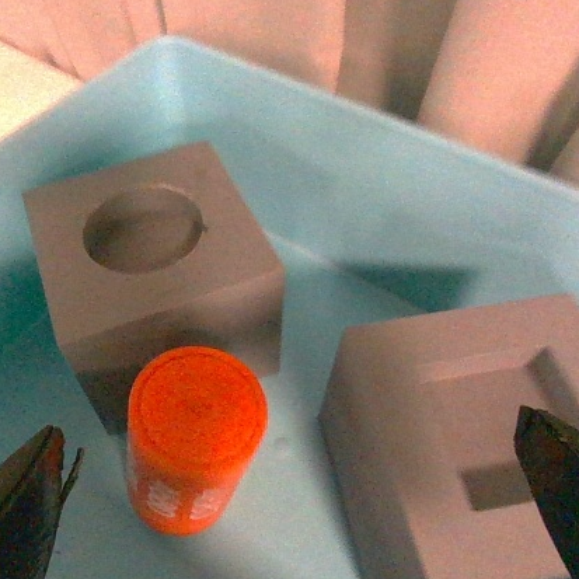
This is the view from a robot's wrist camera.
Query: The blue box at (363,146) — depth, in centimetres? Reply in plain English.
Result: The blue box at (363,146) is at a depth of 26.0 centimetres.
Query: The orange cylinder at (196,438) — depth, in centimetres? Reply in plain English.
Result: The orange cylinder at (196,438) is at a depth of 17.0 centimetres.
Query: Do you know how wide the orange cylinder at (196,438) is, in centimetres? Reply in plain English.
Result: To grasp the orange cylinder at (196,438), the gripper must open about 4.1 centimetres.
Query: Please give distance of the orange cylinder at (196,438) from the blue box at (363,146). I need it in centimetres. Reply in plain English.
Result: Measured point to point, the orange cylinder at (196,438) and the blue box at (363,146) are 16.3 centimetres apart.
